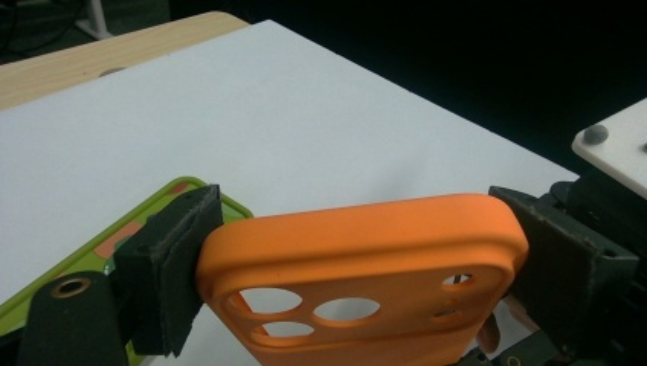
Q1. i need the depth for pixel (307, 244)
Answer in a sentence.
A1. In this image, the depth of pixel (307, 244) is roughly 6.9 centimetres.

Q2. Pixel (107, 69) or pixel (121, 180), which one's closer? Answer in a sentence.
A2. Out of pixel (121, 180) and pixel (107, 69), closest to the camera is pixel (121, 180).

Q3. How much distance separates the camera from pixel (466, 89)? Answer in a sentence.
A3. Looking through the camera, pixel (466, 89) is about 70.4 centimetres away.

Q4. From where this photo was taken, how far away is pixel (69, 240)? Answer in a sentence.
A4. The image puts pixel (69, 240) at a depth of 21.5 centimetres.

